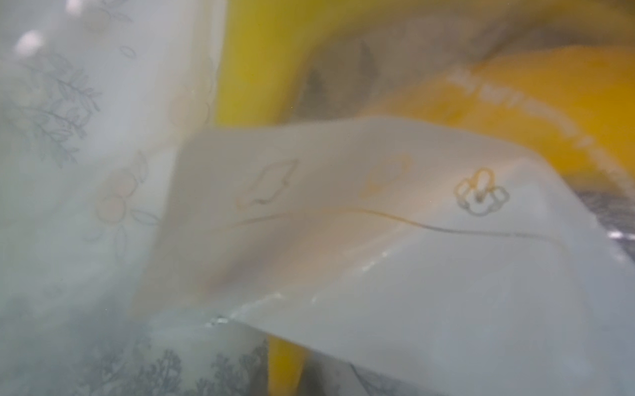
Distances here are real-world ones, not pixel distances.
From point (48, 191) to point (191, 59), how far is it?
5.9cm

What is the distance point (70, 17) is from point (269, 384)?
0.401 ft

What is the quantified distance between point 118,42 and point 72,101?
0.023m

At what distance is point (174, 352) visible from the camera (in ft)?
0.309

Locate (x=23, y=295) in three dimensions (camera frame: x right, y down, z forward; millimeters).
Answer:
(-88, 27, 90)

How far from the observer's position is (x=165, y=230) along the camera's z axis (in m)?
0.097

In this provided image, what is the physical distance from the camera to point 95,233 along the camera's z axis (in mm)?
94

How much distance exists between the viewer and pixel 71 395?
0.293 feet

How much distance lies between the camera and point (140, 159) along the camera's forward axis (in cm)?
9.8

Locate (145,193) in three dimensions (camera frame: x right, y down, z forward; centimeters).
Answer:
(-5.3, -0.1, 9.7)

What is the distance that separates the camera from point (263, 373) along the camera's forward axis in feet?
0.304

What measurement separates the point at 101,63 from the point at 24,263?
62 mm

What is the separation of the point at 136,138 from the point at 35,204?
1.41 inches

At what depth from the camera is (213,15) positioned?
4.16 inches

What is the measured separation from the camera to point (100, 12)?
0.334 ft

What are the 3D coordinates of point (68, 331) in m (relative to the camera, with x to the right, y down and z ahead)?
(-0.073, 0.037, 0.091)

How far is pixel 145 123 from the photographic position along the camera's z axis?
100mm

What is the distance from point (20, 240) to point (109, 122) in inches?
1.67
